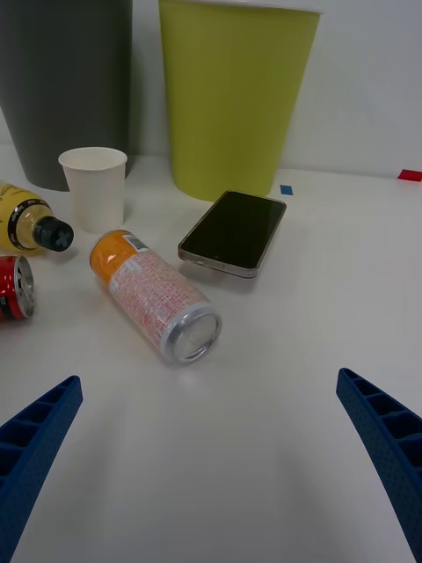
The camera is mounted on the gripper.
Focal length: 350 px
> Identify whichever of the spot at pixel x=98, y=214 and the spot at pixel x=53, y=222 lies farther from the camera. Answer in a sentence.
The spot at pixel x=98, y=214 is deeper.
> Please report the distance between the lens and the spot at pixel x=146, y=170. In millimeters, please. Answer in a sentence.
That's 579 millimetres.
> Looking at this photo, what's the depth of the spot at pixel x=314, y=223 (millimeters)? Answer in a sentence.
I'd say 472 millimetres.
